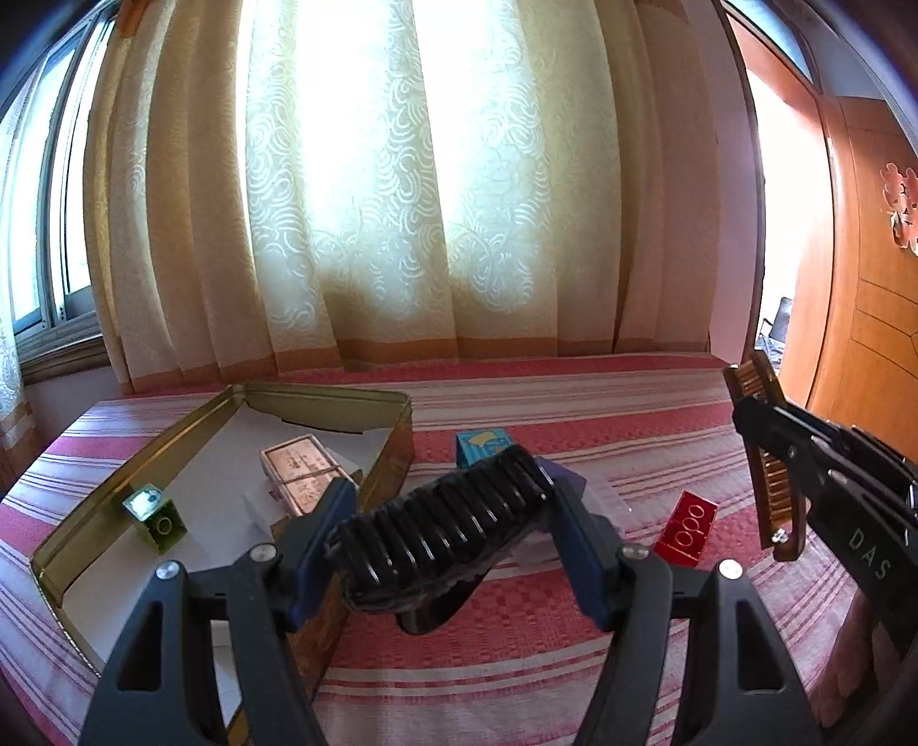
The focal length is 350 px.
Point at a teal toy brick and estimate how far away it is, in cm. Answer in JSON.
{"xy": [476, 444], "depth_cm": 25.8}
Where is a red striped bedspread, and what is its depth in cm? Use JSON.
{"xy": [511, 672], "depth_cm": 12.6}
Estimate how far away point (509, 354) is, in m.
0.50
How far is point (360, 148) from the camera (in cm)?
34.5
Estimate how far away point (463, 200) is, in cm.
40.5
